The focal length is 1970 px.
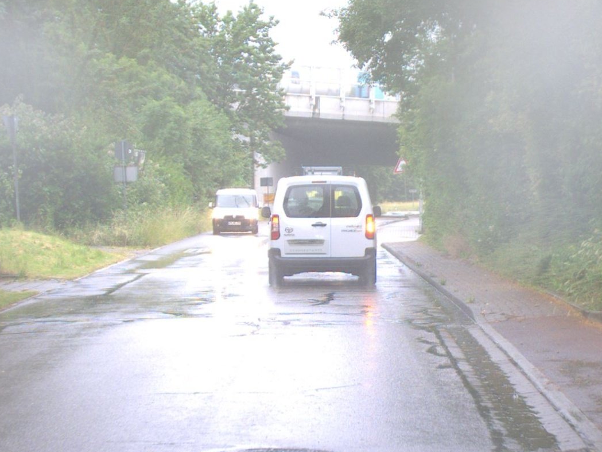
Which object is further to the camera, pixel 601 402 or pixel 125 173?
pixel 125 173

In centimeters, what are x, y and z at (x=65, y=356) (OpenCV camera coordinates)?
(-220, 121, 1838)

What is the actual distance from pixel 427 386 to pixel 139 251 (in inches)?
1263

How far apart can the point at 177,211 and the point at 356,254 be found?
31.0 metres

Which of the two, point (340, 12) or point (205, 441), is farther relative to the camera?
point (340, 12)

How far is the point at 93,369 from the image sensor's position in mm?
16759

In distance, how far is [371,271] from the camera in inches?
1253

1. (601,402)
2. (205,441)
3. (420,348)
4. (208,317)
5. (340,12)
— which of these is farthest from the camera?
(340,12)

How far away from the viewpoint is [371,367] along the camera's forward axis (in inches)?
673

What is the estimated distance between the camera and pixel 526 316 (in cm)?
2284

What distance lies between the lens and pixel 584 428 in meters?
12.6

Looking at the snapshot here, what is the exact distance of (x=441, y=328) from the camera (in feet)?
70.8

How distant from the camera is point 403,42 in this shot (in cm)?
4180

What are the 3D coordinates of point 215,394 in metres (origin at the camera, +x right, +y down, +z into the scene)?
(-0.65, 1.26, 14.84)

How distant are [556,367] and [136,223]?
41101mm

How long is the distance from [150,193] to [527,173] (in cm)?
2992

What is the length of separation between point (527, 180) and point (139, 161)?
24.9 metres

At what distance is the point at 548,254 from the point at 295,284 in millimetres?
4242

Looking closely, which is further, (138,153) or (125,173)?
(138,153)

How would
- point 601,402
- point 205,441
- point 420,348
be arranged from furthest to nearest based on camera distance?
point 420,348
point 601,402
point 205,441

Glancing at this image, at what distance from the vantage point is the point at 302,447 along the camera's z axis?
38.3 ft

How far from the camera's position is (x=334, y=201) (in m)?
31.5

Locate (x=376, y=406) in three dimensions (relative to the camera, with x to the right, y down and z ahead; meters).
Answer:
(0.54, 1.26, 13.86)
